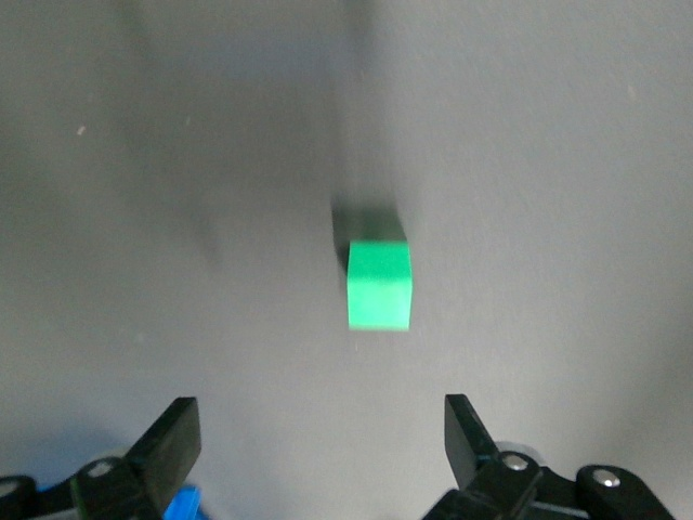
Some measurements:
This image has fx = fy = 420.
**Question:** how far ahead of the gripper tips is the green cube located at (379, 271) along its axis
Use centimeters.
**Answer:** 6.8 centimeters

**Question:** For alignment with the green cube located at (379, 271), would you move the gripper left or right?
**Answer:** right

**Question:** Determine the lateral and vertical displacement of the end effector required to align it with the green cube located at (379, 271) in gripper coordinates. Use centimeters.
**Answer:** right: 2.6 centimeters, up: 5.3 centimeters

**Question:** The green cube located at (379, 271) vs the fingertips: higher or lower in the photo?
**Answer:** higher

